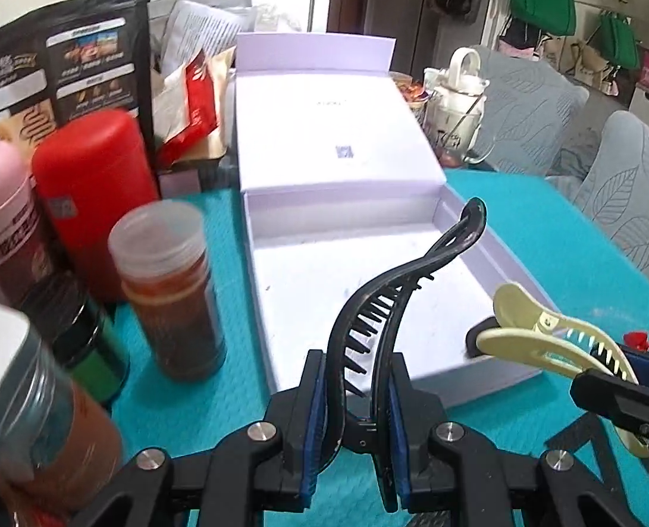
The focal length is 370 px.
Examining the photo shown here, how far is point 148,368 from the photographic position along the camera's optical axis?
25.1cm

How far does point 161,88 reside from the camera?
37.8cm

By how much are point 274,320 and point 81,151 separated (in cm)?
20.3

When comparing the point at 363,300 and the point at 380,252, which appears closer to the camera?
the point at 363,300

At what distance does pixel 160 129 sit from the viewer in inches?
14.64

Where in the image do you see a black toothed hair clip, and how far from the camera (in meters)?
(401,293), 0.112 meters

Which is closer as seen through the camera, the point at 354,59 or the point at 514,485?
the point at 514,485

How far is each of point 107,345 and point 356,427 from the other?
200 millimetres

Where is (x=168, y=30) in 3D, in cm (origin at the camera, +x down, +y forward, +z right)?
(-38.2, 47.3, -26.4)

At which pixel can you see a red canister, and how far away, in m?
(97, 198), 0.234 m

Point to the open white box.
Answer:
(329, 305)

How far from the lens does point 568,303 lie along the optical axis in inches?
13.03

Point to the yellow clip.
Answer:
(538,335)

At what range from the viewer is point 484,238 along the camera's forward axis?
331 mm

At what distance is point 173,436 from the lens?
213 millimetres

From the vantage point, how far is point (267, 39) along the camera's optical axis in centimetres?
41.2

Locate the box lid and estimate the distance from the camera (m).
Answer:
(329, 126), 0.397 m

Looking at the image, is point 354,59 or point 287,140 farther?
point 354,59

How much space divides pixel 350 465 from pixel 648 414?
0.177m

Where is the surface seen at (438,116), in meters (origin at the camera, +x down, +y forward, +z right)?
(-0.238, 0.534, 0.181)

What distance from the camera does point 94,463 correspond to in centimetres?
15.1

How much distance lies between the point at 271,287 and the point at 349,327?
0.223 metres
